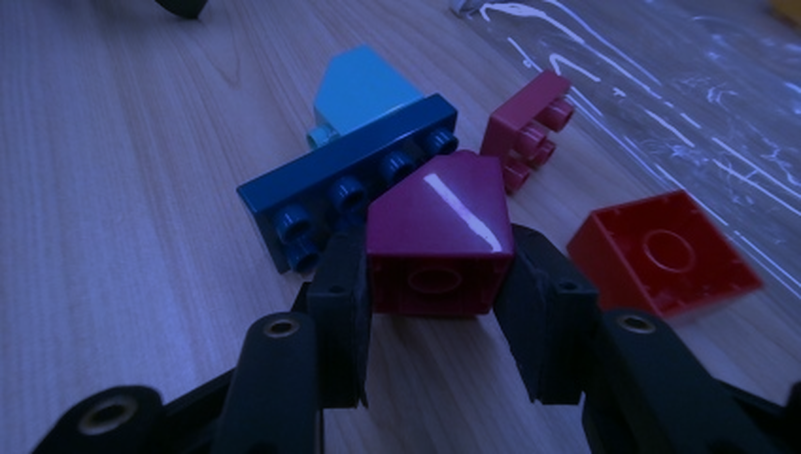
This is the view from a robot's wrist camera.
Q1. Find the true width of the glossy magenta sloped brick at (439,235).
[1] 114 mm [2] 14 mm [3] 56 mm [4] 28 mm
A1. 4

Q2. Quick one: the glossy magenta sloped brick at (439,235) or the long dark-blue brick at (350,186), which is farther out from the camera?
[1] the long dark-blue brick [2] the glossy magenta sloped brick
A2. 1

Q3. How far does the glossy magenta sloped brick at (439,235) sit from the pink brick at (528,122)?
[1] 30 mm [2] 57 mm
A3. 2

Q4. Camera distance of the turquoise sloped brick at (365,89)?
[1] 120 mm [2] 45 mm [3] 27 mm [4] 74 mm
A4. 1

